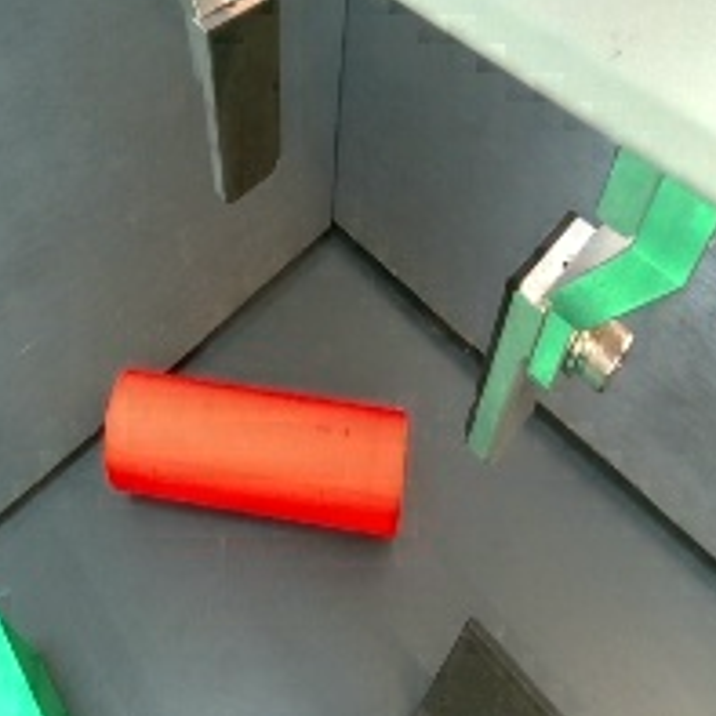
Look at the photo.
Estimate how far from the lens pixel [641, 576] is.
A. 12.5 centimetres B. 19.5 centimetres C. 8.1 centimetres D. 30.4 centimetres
D.
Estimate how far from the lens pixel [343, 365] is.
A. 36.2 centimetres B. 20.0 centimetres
A.
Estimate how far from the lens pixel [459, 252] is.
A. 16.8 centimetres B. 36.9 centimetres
B.
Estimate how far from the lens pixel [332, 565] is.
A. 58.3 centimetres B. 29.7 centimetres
B.
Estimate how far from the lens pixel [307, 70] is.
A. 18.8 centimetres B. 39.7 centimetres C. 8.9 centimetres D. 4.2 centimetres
B.
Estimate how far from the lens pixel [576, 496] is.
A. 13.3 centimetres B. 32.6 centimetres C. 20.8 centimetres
B.
